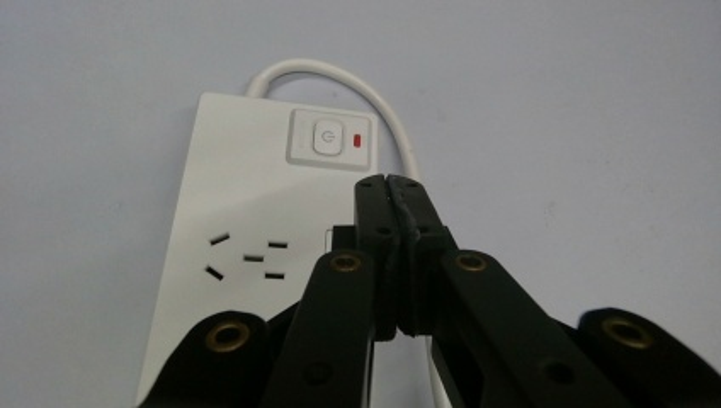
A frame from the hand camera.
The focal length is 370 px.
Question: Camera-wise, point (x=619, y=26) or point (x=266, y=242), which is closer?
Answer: point (x=266, y=242)

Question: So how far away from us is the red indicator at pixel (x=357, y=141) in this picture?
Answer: around 17.5 cm

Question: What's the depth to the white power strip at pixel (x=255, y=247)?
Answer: around 15.3 cm

